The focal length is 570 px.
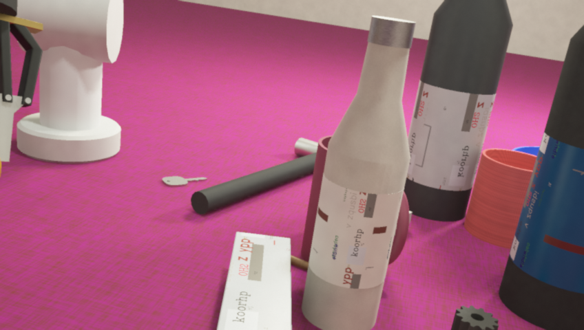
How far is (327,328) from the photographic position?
1.411 ft

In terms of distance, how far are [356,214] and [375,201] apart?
0.64 inches

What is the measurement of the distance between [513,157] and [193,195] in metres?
0.377

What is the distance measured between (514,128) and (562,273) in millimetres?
873

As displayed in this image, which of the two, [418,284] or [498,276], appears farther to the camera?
[498,276]

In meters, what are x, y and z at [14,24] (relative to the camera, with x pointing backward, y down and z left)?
(-0.445, -0.110, 0.216)

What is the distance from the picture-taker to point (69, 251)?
49.1cm

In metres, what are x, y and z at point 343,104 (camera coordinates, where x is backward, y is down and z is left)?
(-1.272, -0.136, -0.116)

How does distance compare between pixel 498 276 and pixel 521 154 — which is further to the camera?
pixel 521 154

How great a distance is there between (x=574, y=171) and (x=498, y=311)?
0.139 metres

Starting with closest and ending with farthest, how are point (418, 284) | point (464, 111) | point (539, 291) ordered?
point (539, 291) → point (418, 284) → point (464, 111)

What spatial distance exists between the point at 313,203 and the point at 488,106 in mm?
261

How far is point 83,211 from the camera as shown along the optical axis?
570 mm

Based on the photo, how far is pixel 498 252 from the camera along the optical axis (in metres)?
0.614

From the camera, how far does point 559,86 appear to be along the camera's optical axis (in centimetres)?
45.9

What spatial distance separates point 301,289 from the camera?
19.08 inches

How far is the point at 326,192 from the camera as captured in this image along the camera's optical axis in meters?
0.412

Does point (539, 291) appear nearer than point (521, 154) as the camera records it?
Yes

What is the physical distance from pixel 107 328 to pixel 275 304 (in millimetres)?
120

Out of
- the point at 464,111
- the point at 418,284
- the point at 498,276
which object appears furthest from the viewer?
the point at 464,111

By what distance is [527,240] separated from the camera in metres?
0.481

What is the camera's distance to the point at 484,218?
2.080 feet

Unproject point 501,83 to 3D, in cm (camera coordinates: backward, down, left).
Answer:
(-201.6, -28.8, -73.9)
